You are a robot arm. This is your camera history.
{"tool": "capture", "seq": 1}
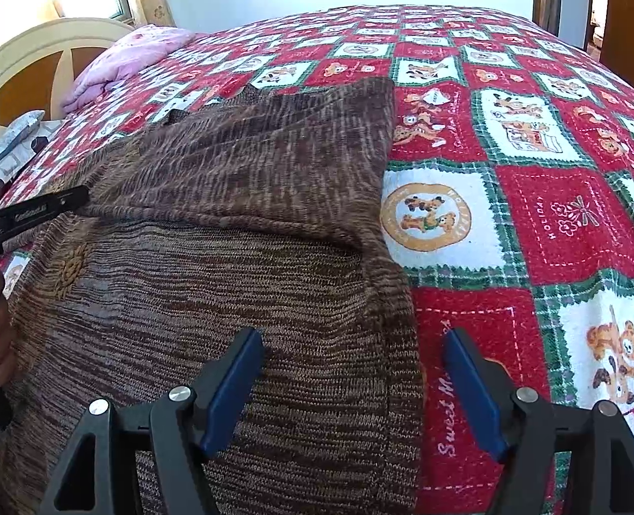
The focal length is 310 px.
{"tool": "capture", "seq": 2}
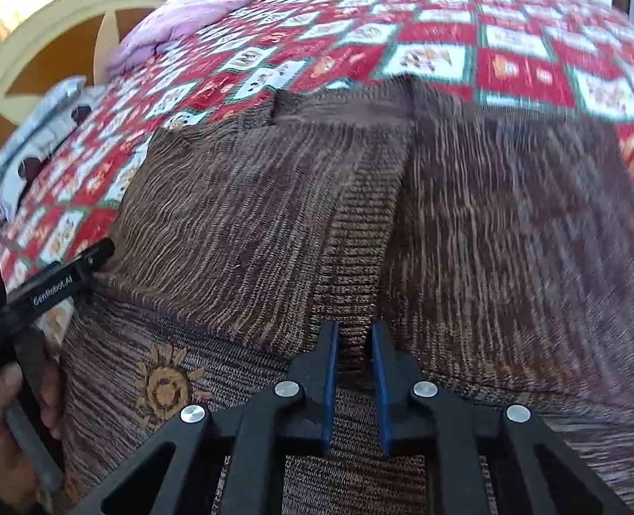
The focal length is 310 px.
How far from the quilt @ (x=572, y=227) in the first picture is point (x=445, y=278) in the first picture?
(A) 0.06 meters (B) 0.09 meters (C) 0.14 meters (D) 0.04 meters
B
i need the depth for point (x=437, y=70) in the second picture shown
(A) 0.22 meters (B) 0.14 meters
A
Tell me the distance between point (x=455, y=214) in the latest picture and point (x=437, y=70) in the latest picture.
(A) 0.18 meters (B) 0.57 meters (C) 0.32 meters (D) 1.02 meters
A
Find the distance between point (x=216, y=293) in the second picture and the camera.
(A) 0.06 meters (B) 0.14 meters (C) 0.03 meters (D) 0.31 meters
B
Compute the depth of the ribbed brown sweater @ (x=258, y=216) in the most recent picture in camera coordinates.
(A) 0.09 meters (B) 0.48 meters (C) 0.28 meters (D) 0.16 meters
D
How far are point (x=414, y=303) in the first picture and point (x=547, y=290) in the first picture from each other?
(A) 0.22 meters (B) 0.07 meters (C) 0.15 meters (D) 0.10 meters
B
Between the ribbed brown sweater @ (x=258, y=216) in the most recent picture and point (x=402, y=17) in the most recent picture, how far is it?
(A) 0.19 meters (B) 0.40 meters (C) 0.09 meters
B
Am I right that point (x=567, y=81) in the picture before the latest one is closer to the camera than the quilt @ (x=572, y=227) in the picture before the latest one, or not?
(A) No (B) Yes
A
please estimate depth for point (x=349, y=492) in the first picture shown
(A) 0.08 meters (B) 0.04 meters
A
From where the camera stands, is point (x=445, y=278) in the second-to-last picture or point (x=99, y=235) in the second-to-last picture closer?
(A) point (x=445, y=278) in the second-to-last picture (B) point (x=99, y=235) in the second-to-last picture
A
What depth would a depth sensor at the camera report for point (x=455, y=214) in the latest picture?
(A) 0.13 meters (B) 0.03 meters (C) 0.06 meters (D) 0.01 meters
A
